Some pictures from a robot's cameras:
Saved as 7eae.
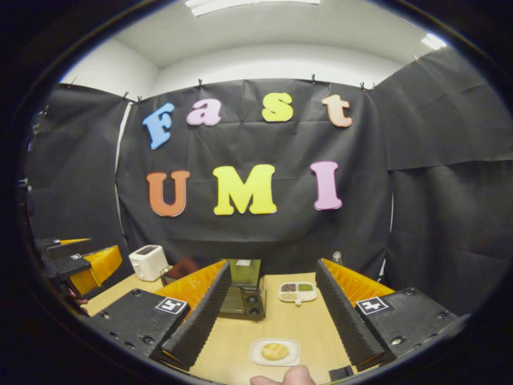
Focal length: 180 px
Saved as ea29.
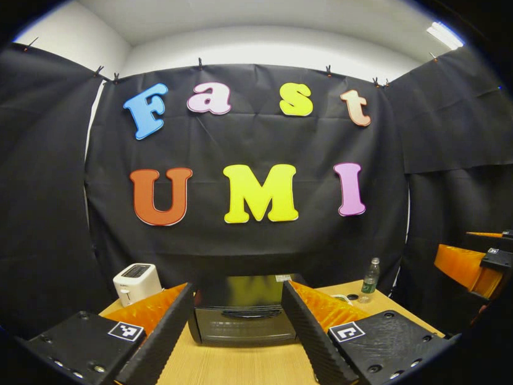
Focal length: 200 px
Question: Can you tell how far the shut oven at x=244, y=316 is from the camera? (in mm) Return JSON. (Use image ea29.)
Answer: {"estimate_mm": 336}

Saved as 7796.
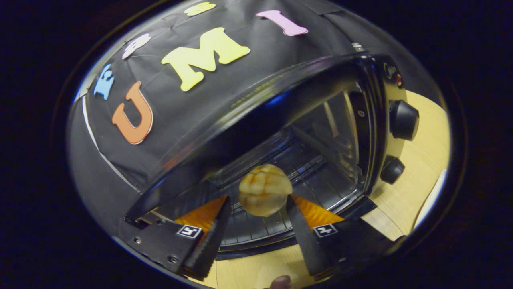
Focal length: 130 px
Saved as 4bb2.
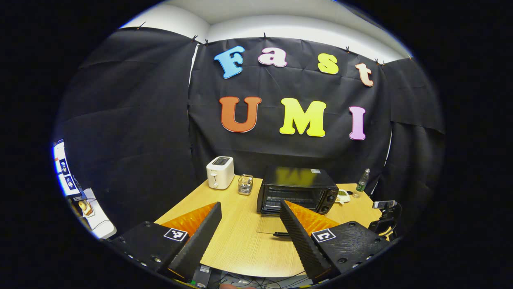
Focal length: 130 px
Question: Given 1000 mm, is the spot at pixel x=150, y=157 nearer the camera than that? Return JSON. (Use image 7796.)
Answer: {"estimate": true}

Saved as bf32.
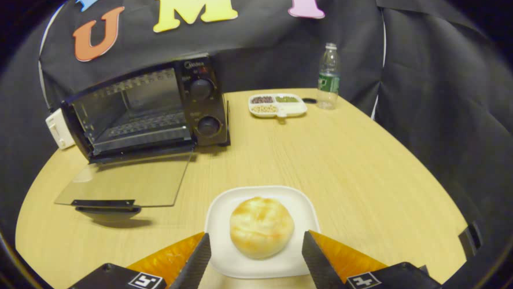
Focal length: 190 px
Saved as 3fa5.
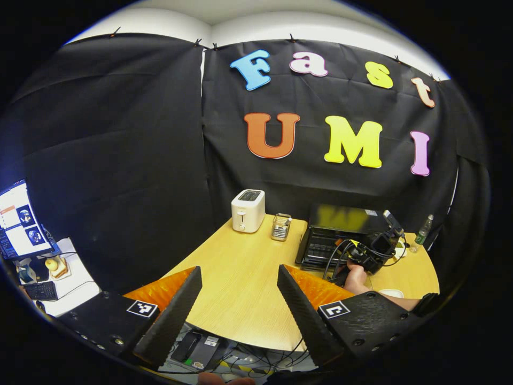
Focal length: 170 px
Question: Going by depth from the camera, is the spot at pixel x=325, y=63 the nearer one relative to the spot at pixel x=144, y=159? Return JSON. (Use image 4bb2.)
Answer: {"estimate": false}

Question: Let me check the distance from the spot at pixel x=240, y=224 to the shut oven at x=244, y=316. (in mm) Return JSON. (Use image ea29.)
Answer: {"estimate_mm": 505}

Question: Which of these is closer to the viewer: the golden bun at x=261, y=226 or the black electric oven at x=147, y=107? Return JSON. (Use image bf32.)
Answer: {"estimate": "golden bun"}

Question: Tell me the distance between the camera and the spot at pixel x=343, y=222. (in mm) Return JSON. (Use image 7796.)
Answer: {"estimate_mm": 62}

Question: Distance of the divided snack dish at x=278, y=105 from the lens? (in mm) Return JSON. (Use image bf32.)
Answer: {"estimate_mm": 504}

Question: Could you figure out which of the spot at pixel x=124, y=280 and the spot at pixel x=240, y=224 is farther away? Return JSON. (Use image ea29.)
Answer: {"estimate": "spot at pixel x=240, y=224"}

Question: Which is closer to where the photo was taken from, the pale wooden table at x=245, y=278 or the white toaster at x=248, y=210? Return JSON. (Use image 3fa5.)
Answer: {"estimate": "pale wooden table"}

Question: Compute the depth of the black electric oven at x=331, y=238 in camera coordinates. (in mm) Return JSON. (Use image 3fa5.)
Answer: {"estimate_mm": 455}

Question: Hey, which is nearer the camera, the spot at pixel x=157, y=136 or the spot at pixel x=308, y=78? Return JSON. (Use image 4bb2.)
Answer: {"estimate": "spot at pixel x=157, y=136"}

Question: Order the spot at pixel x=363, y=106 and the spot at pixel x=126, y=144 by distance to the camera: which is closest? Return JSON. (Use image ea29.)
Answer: {"estimate": "spot at pixel x=126, y=144"}

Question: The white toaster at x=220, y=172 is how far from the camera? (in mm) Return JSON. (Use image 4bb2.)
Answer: {"estimate_mm": 636}

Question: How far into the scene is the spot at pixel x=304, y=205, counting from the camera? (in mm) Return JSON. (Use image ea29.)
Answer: {"estimate_mm": 856}

